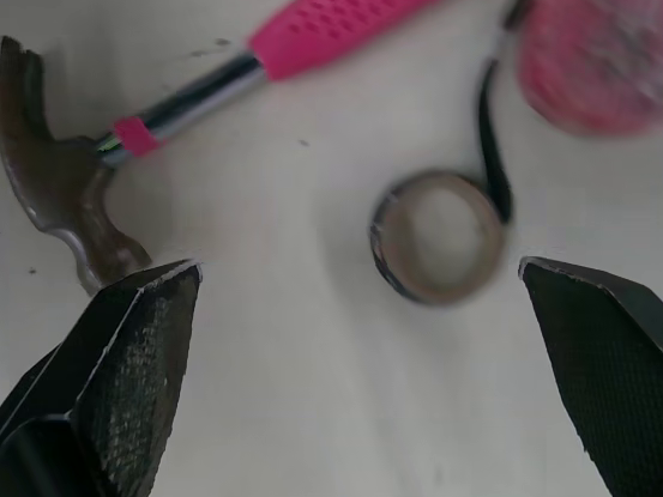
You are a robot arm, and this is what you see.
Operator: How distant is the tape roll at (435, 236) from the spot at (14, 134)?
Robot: 12.3 cm
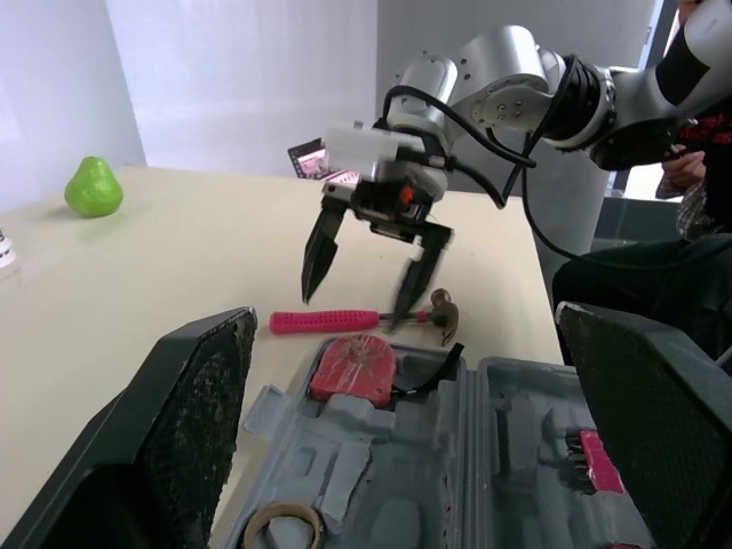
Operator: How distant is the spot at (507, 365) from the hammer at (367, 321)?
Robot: 12.9 cm
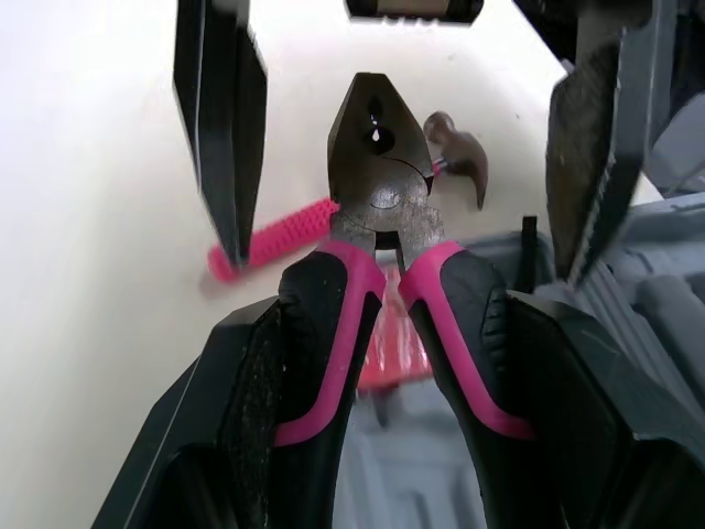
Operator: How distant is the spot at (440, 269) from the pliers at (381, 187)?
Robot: 3.0 cm
